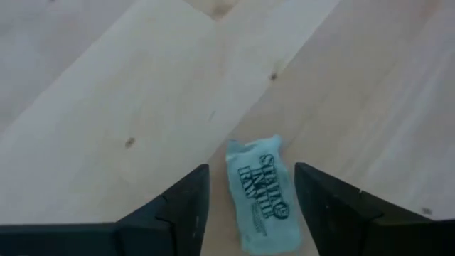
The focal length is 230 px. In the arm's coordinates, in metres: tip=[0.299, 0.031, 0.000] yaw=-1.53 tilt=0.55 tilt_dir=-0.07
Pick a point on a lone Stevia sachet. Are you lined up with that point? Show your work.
Lone Stevia sachet: at (259, 192)
Going straight down, the gripper lands at: (248, 170)
Error right in the picture ≈ 0.005 m
Error up in the picture ≈ -0.011 m
Picture right, in the arm's axes = (cos(yaw), sin(yaw)) = (cos(-1.53), sin(-1.53)) = (0.041, -0.999)
Picture up, in the arm's axes = (-sin(yaw), cos(yaw)) = (0.999, 0.041)
Move = error right · picture right + error up · picture up = 0.005 · (0.041, -0.999) + (-0.011) · (0.999, 0.041) = (-0.011, -0.005) m
New position = tip + move = (0.299, 0.031) + (-0.011, -0.005) = (0.288, 0.026) m
Length of the move = √((-0.011)² + (-0.005)²) = 0.012 m
Lined up (within 0.02 m)? 0.012 < 0.02, so yes
